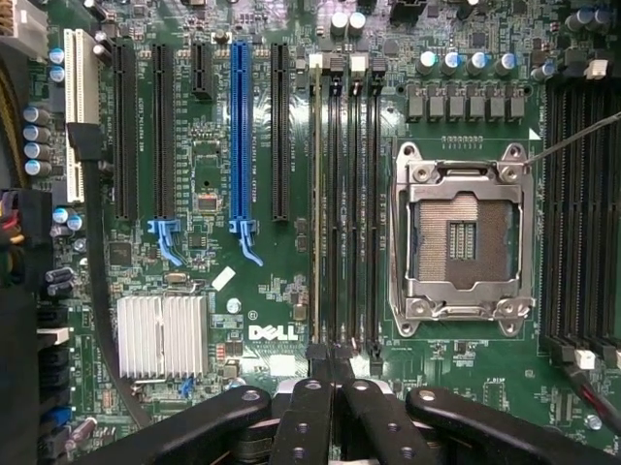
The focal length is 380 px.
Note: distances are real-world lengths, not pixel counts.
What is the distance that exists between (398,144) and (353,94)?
35 mm

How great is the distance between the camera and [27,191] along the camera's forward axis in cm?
18.7

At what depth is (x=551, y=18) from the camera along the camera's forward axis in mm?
199

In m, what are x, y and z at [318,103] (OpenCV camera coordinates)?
(0.005, -0.069, 0.194)

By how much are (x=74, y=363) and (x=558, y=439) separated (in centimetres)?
22.5

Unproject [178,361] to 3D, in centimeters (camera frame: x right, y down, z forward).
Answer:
(-6.9, 6.6, 20.1)

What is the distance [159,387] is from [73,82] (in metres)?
0.165

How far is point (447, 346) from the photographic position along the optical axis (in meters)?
0.206

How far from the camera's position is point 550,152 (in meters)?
0.180

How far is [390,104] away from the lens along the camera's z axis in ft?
0.659

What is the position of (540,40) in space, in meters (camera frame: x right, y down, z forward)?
(0.122, -0.104, 0.199)

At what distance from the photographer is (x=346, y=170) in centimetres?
20.1

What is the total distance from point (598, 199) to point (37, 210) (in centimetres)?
29.0

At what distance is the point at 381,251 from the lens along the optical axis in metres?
0.203

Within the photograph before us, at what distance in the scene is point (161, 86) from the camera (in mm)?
198

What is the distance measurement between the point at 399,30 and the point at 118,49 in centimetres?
14.5

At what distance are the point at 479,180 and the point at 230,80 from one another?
0.141 m

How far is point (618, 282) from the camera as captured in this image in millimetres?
203
